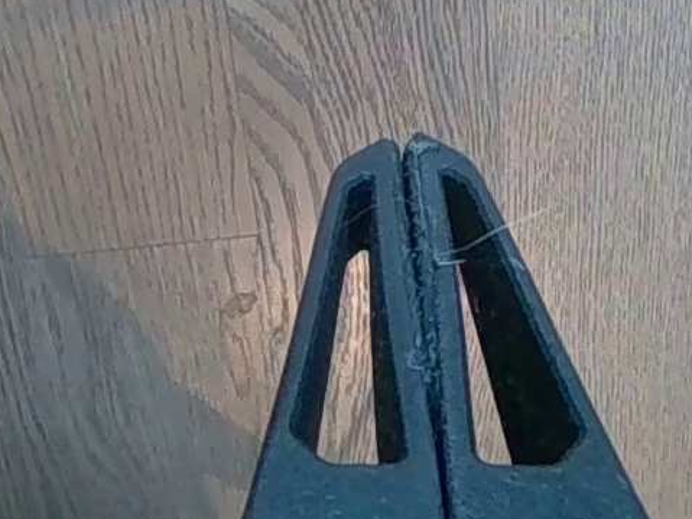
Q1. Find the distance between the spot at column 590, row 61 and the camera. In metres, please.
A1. 0.440

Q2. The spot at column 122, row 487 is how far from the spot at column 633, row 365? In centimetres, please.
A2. 30.3

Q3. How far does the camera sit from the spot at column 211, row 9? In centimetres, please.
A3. 42.9

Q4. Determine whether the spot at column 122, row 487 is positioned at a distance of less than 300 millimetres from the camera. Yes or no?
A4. no

